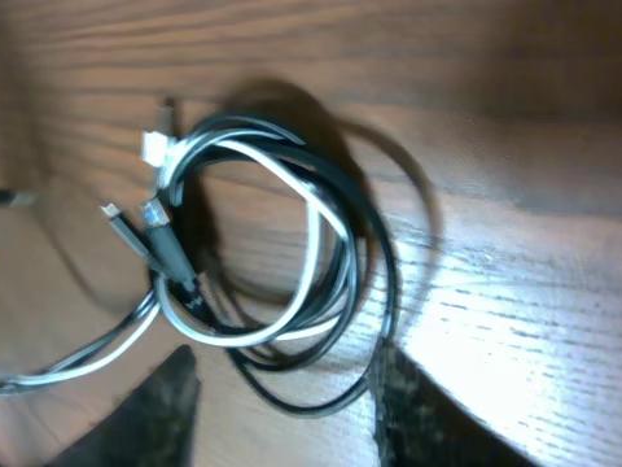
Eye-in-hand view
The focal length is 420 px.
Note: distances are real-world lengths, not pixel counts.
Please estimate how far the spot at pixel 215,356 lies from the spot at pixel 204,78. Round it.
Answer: Roughly 0.14 m in a straight line.
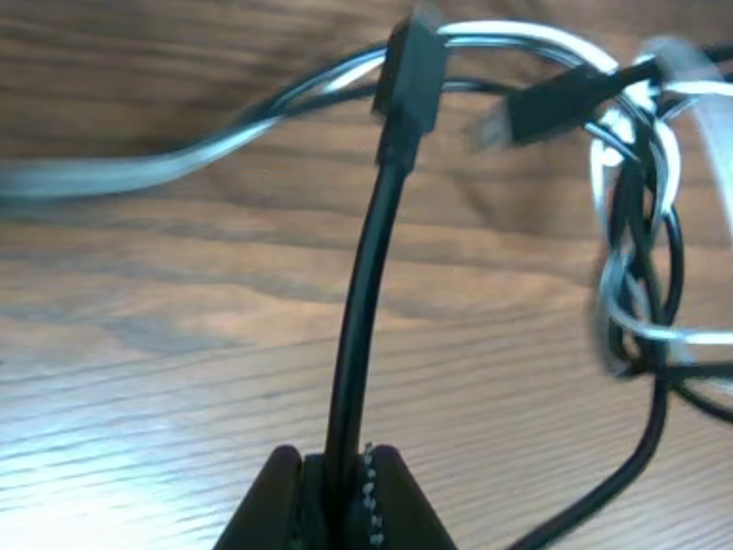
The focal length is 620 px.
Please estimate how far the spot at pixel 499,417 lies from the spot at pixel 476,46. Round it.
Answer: Roughly 0.14 m in a straight line.
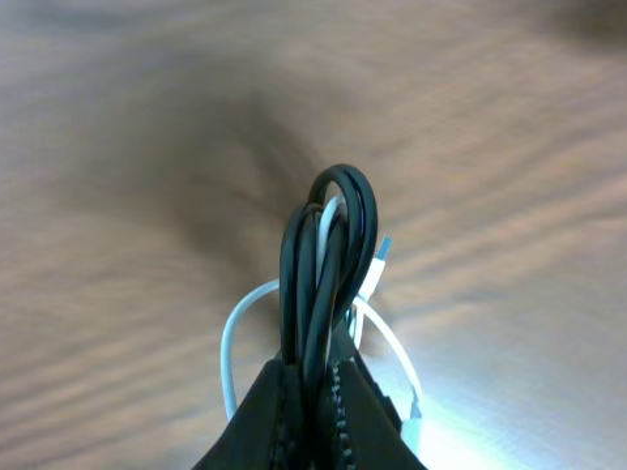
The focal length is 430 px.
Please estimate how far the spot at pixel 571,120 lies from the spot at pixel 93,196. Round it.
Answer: Roughly 0.26 m in a straight line.
